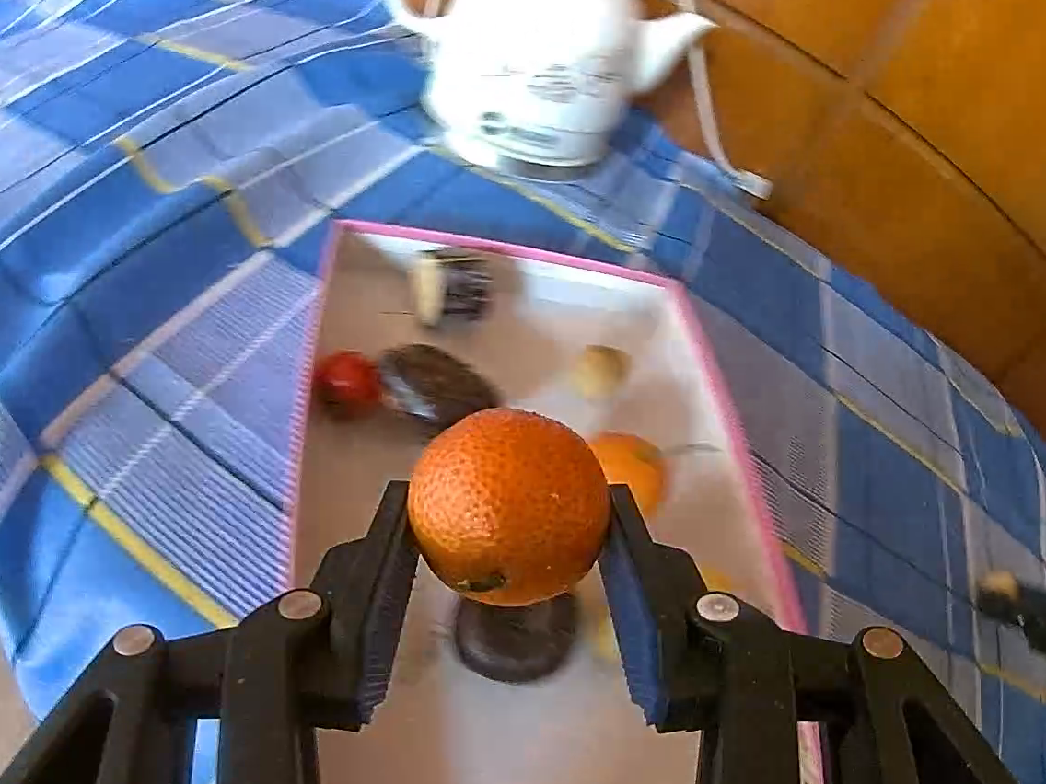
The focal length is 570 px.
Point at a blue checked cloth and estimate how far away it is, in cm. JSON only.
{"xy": [73, 195], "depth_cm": 23.5}
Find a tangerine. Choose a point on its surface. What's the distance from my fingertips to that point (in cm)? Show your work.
Where the fingertips would meet: pixel (504, 496), depth ≈ 13.1 cm
Tangerine: pixel (507, 494), depth ≈ 9.7 cm
Ahead = object depth - fingertip depth = 9.7 - 13.1 = -3.4 cm
Right of the fingertips ≈ 0.1 cm
Down from the fingertips ≈ -0.9 cm
Straight-line distance = √(ahead² + right² + down²) = √((-3.4)² + 0.1² + (-0.9)²) = 3.5 cm
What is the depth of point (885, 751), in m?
0.043
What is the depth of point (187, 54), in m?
0.391
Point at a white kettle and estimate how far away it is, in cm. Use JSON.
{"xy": [543, 45], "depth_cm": 33.0}
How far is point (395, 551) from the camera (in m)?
0.092
